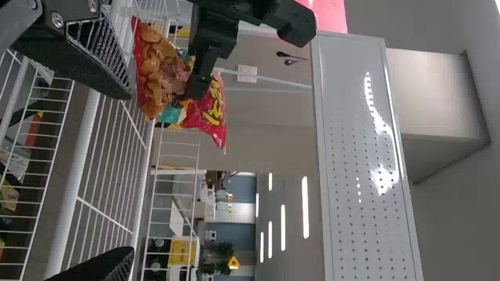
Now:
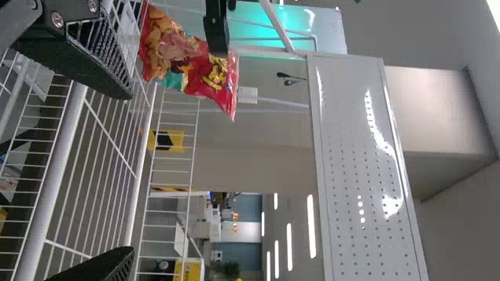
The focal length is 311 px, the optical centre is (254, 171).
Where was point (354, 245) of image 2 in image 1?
[351, 223]
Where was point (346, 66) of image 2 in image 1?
[347, 45]
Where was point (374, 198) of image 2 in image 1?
[372, 180]
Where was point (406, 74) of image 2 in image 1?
[405, 57]
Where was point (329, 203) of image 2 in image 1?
[330, 184]
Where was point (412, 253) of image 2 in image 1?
[405, 232]
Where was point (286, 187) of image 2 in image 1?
[282, 169]
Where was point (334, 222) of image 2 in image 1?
[334, 202]
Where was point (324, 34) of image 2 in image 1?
[324, 13]
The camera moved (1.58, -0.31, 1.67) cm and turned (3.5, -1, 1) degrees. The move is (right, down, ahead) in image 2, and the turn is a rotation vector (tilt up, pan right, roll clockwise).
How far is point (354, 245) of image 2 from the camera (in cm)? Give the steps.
In image 1: (351, 223)
Lens distortion: small
Corrected for the turn = (351, 223) rotated by (-3.5, 1, -1) degrees = (359, 241)
Shift in x = 359 - 354 = 5 px, too small to triangulate
Estimated depth: about 56.3 cm
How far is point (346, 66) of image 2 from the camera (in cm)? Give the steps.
In image 1: (347, 45)
Lens distortion: small
Corrected for the turn = (347, 45) rotated by (-3.5, 1, -1) degrees = (349, 64)
Shift in x = 349 - 346 = 3 px, too small to triangulate
Estimated depth: about 73.5 cm
